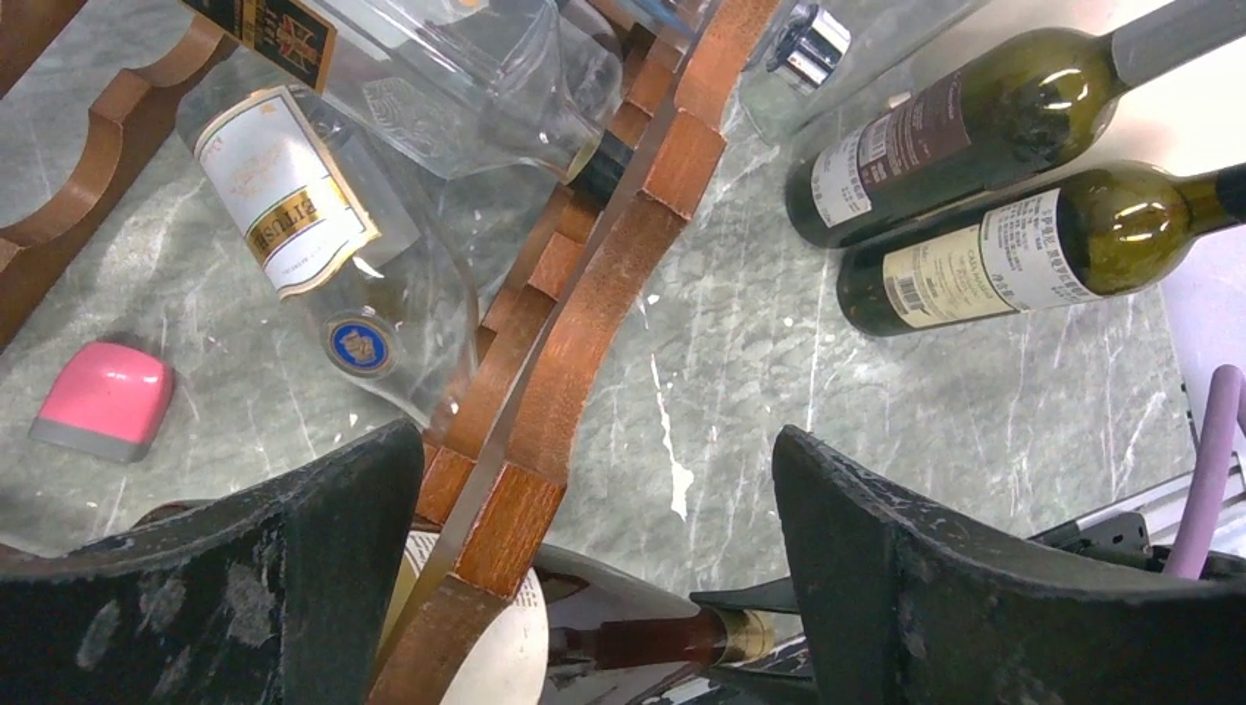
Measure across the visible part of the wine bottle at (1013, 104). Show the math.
Actual span ≈ 6.9 cm
Endpoints: (987, 52), (1046, 169)
Span in pixels = √((1046 - 987)² + (169 - 52)²) = 131 px
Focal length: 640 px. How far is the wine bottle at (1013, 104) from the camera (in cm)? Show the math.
Depth = focal length × actual span / span in pixels = 640 × 6.9 / 131 = 33.7 cm
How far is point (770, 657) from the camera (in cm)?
34.0
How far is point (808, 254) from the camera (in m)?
0.493
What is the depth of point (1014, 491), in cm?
55.1
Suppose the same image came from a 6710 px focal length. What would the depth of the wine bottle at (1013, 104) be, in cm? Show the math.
Depth = focal length × actual span / span in pixels = 6710 × 6.9 / 131 = 353.4 cm
